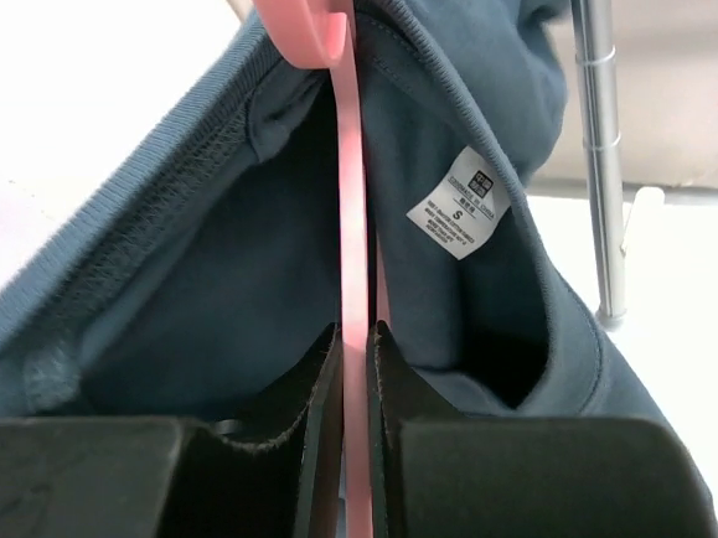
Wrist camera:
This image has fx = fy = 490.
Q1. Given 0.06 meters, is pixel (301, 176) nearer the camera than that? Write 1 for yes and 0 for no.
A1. 0

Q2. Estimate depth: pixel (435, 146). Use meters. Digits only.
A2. 0.147

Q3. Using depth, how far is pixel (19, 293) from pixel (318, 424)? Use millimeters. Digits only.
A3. 65

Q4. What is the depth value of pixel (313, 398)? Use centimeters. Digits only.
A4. 9.1

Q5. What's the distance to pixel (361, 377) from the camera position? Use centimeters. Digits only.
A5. 12.3

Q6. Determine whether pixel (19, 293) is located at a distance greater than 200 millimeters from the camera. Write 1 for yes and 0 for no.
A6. 0

